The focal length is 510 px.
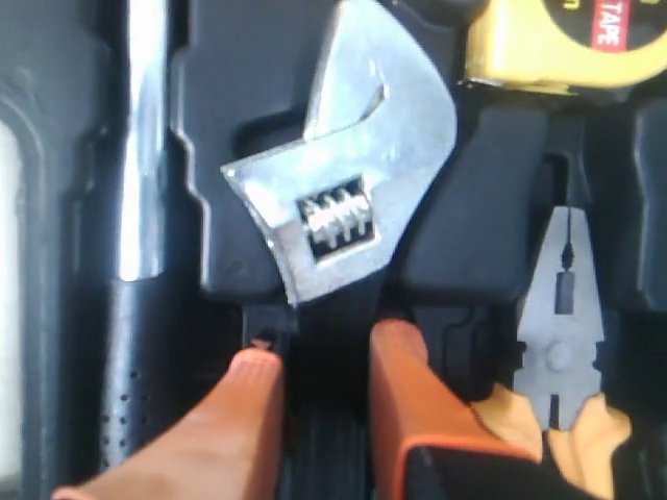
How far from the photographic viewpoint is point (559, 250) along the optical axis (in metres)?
0.125

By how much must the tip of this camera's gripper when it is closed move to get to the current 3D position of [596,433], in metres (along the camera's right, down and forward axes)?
(0.066, 0.020, 0.009)

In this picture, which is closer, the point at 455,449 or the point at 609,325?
the point at 455,449

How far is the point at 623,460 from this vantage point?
13.2 centimetres

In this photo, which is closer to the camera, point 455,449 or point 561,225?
point 455,449

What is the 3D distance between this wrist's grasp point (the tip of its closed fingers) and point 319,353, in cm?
0.7

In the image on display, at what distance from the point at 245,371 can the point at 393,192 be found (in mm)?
46

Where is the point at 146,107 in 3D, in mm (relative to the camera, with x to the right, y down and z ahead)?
(-39, -25, 109)

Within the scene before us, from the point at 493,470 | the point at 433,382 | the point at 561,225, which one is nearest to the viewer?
the point at 493,470

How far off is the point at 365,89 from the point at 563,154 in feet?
0.187

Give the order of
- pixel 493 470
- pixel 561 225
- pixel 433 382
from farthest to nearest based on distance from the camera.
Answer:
pixel 561 225 → pixel 433 382 → pixel 493 470

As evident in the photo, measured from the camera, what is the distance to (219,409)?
0.080 m

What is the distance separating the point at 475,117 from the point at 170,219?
71 millimetres

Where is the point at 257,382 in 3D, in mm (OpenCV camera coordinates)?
(-13, 27, 90)

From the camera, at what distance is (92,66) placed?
0.107 meters

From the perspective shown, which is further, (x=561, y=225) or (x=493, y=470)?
(x=561, y=225)

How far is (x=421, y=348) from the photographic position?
0.107 m

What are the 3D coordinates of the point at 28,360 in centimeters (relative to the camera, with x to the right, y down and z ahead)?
(-6.5, 2.9, 11.0)

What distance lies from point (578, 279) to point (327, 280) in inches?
2.53

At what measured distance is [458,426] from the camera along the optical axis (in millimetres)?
78

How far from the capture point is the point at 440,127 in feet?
0.355

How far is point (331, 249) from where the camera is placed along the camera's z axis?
108 millimetres

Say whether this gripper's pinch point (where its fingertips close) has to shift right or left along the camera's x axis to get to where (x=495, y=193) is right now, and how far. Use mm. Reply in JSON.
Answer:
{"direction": "right", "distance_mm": 37}

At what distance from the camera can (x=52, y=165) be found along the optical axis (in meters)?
0.107
